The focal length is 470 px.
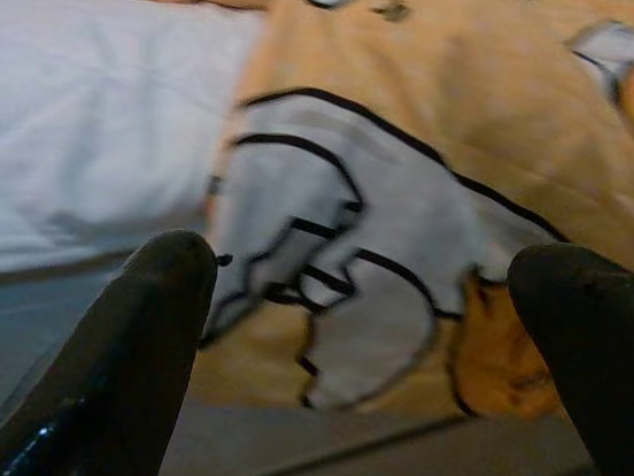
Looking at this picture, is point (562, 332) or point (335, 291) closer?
point (562, 332)

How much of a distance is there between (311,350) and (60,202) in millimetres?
158

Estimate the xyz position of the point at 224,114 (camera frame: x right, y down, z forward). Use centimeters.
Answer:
(-5.4, -7.1, 26.9)

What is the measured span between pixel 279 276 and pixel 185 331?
0.580 feet

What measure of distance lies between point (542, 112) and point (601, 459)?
25.2 cm

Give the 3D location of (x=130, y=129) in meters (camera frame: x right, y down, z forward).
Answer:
(-0.102, -0.059, 0.256)

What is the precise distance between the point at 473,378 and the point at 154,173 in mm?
242

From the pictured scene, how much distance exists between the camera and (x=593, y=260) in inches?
3.17

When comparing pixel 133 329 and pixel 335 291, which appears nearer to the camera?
pixel 133 329

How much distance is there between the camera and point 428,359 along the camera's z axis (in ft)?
0.977

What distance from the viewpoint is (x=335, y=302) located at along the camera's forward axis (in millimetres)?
277

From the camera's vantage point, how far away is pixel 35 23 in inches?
12.93

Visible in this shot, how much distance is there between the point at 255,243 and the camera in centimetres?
25.4

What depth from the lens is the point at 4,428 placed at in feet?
0.175

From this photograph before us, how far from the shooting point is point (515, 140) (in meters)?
0.281

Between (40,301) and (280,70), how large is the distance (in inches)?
6.79

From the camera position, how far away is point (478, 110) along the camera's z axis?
27.7cm

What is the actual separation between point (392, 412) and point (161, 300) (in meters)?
0.272

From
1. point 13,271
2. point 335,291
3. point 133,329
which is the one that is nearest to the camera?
point 133,329

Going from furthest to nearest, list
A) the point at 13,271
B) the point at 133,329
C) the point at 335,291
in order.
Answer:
the point at 335,291 → the point at 13,271 → the point at 133,329

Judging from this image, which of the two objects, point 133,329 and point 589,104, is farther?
point 589,104

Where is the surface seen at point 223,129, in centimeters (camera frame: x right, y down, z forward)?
(-5.3, -6.1, 26.2)

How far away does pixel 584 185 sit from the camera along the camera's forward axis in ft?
0.948
